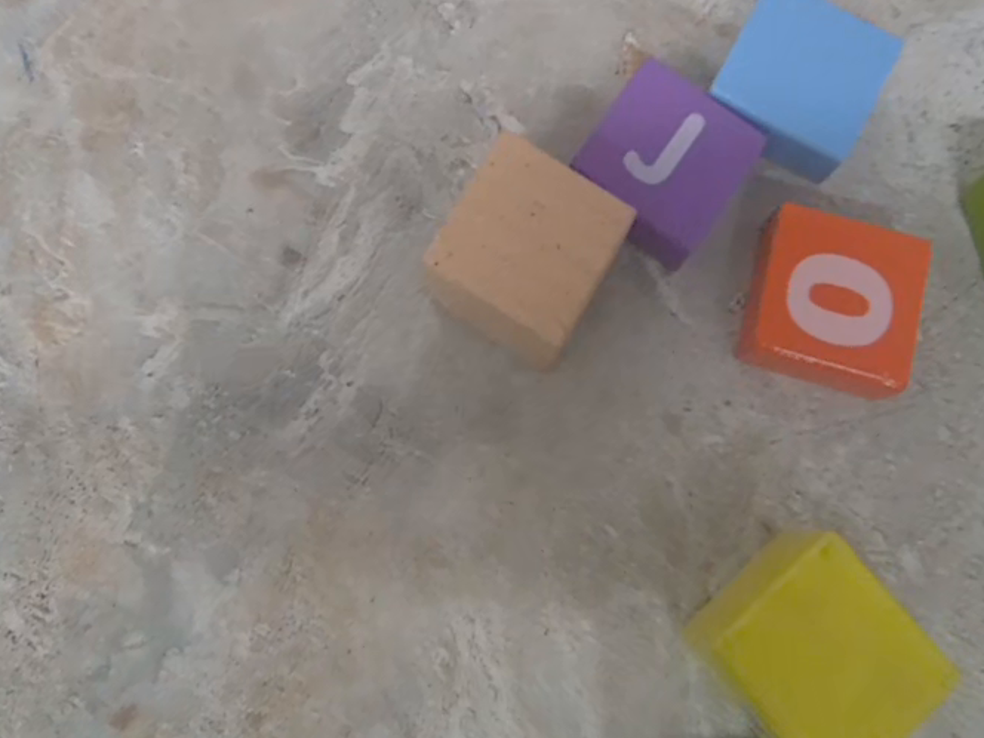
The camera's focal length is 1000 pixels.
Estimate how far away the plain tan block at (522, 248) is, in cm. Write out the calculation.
True size ≈ 3.0 cm
Edges: (455, 206), (593, 293)
Size in the image = √((593 − 455)² + (293 − 206)²) = 163 px
Depth = focal length × true size ÷ size in the image = 1000 × 3.0 ÷ 163 = 18.4 cm
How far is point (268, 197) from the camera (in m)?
0.226
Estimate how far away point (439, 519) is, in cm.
20.6
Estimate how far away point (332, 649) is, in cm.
20.2
